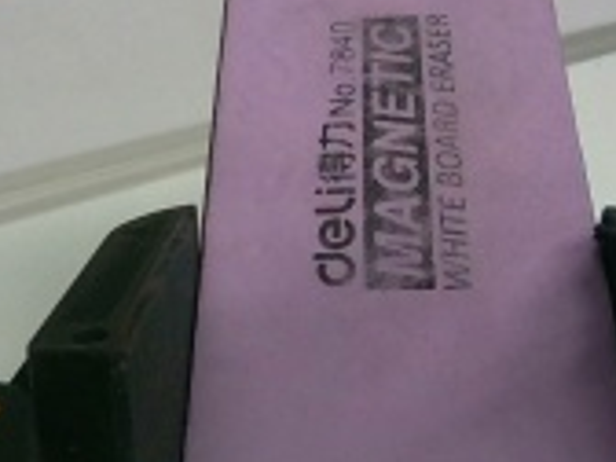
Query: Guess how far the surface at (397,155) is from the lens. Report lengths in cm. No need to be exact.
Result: 10 centimeters
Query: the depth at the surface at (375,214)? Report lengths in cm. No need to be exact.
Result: 9 centimeters
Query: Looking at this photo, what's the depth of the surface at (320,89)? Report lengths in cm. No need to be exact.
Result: 10 centimeters
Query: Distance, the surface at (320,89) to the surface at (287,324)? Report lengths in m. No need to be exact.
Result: 0.03 meters
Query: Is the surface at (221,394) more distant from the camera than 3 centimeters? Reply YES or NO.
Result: YES
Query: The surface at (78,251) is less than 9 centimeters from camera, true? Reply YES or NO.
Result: NO
